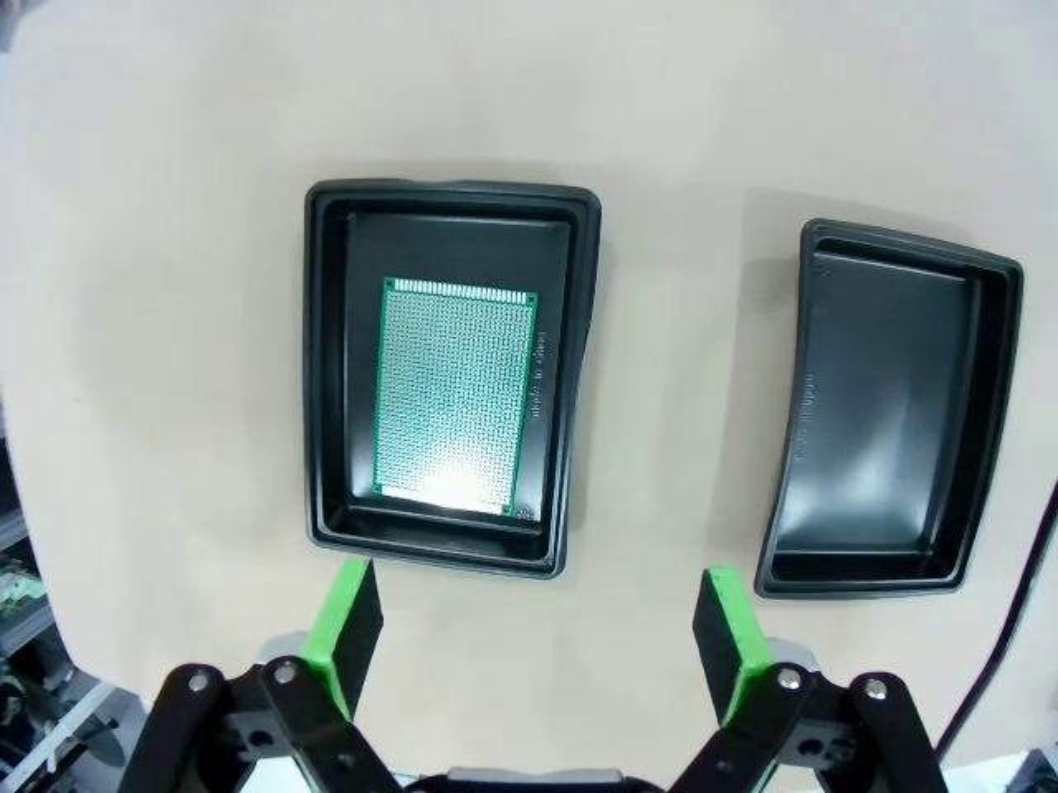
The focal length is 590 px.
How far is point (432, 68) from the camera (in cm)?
26.6
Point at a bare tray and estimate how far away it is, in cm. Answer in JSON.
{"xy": [885, 433], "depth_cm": 28.5}
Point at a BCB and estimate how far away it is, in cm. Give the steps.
Pixel: (458, 395)
Edges: (438, 505), (461, 285)
Span in the image = √((461 - 438)² + (505 - 285)²) = 221 px
Real span ≈ 12.0 cm
Distance = focal length · real span / span in the image = 590 · 12.0 / 221 = 32.0 cm
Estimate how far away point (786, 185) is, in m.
0.262
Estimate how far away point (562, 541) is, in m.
0.289
